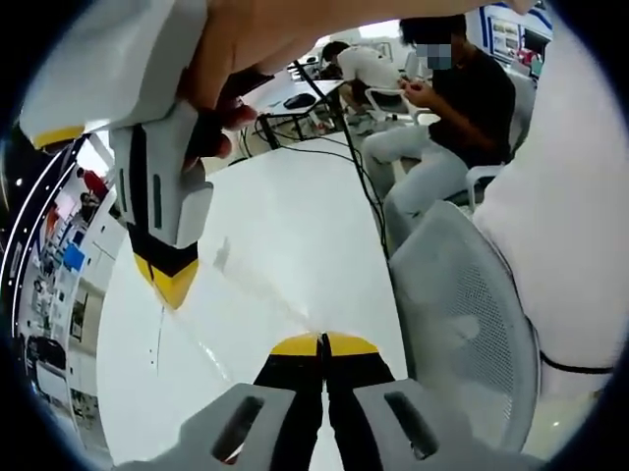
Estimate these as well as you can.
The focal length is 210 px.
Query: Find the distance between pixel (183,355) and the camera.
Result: Maybe 341 mm.
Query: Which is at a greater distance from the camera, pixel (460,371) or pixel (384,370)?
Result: Looks like pixel (460,371).
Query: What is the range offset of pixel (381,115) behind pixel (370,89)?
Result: Just about 348 mm.
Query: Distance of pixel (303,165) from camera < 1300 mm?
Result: yes
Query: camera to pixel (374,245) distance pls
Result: Maybe 388 mm.
